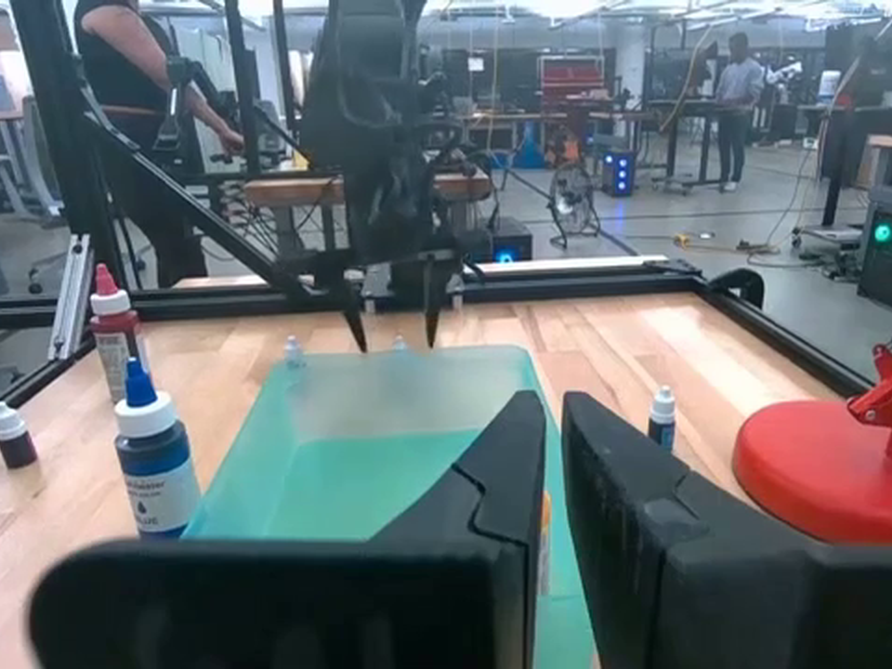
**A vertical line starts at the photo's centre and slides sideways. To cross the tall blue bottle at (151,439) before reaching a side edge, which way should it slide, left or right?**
left

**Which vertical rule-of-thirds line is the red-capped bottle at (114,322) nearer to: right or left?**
left

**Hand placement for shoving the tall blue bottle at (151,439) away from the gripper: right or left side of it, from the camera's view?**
right

